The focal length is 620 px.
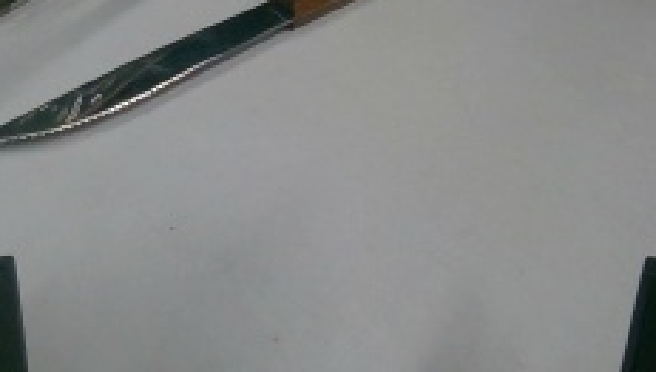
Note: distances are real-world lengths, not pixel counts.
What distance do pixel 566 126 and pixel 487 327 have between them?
0.090 metres

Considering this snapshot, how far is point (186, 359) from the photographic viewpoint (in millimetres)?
133

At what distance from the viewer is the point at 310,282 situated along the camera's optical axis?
15.3 centimetres

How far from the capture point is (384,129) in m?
0.197

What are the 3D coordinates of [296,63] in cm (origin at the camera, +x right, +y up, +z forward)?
(-1.1, 4.1, 21.2)

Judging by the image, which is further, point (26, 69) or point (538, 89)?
point (538, 89)

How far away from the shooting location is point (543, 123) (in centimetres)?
21.3

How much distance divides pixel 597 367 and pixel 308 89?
116 mm

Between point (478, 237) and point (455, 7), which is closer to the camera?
point (478, 237)

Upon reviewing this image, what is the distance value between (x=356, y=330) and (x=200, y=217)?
5.0cm

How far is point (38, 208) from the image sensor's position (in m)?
0.152

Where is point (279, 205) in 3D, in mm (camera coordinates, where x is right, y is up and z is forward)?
(-14, -6, 168)

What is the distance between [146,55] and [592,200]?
0.143m

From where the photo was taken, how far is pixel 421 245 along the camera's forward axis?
0.551 feet

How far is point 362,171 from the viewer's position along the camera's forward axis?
0.599 ft

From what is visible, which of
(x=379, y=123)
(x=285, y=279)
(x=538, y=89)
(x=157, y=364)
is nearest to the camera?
(x=157, y=364)

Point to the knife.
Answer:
(222,32)

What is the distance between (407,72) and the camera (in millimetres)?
219
